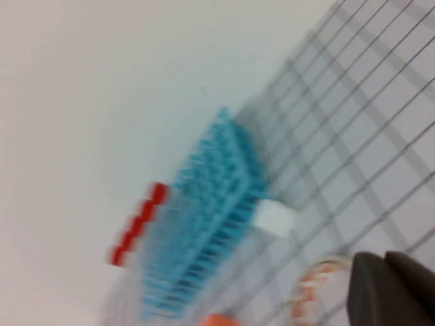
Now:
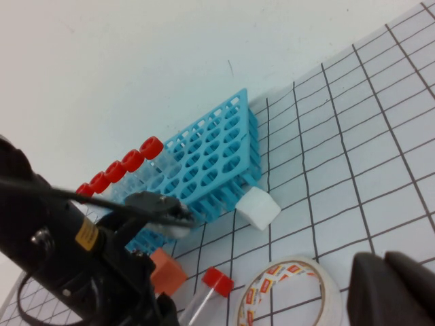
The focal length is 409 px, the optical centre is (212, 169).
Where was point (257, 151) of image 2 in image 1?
[256, 161]
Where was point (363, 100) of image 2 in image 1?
[337, 80]
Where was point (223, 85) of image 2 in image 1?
[204, 109]
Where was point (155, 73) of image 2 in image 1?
[137, 121]
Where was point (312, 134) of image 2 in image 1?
[303, 129]
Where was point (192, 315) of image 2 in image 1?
out of view
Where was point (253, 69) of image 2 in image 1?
[226, 84]
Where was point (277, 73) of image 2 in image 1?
[249, 79]
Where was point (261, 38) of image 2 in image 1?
[222, 54]
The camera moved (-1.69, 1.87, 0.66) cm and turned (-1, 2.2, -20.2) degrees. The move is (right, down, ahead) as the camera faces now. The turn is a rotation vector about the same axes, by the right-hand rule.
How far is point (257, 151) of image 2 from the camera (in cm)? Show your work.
Match in image 1: (256, 161)
Lens distortion: small
Corrected for the turn = (256, 161) rotated by (1, -2.2, 20.2) degrees = (242, 167)
Parallax in y = 167 - 151 = 16 px
Pixels from centre = 167 - 169 = -2 px
Depth = (focal length · move down - pixels from centre · move ahead) / parallax = (409 · 1.87 - (-2) · 0.66) / 16 = (764.83 - (-1.32)) / 16 = 766.15 / 16 = 47.9 cm
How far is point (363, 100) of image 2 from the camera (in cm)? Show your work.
Match in image 1: (337, 80)
Lens distortion: small
Corrected for the turn = (337, 80) rotated by (1, -2.2, 20.2) degrees = (345, 119)
Parallax in y = 119 - 100 = 19 px
Pixels from centre = 119 - 169 = -50 px
Depth = (focal length · move down - pixels from centre · move ahead) / parallax = (409 · 1.87 - (-50) · 0.66) / 19 = (764.83 - (-33)) / 19 = 797.83 / 19 = 42.0 cm
